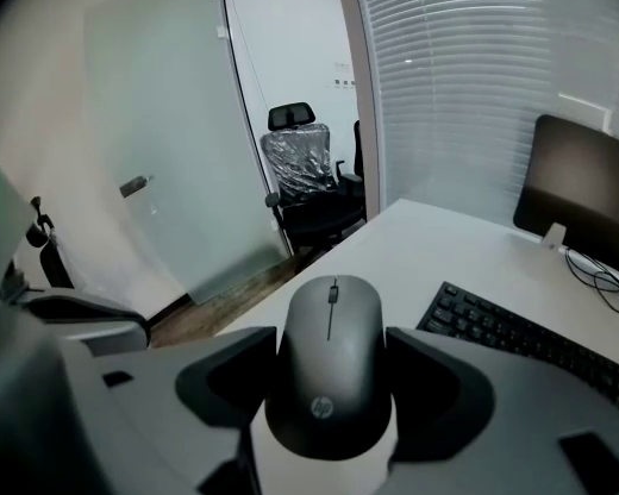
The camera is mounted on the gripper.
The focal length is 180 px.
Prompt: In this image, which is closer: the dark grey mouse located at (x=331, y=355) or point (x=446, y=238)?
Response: dark grey mouse located at (x=331, y=355)

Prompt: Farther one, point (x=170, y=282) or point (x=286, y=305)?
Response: point (x=170, y=282)

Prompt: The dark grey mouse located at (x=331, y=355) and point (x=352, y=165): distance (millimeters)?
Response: 2227

